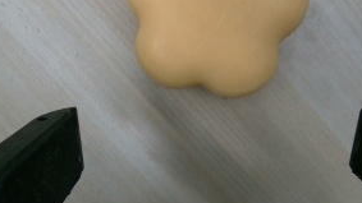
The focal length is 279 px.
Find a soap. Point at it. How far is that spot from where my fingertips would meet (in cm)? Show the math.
Where the fingertips would meet: pixel (213, 115), depth ≈ 11.2 cm
Soap: pixel (218, 16), depth ≈ 9.2 cm
Forward = object depth - fingertip depth = 9.2 - 11.2 = -2.0 cm
Right of the fingertips ≈ 0.0 cm
Down from the fingertips ≈ -3.4 cm
Total distance = √(forward² + right² + down²) = √((-2.0)² + 0.0² + (-3.4)²) = 3.9 cm
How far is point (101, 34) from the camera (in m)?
0.13
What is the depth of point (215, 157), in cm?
13.3
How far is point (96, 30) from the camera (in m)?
0.13
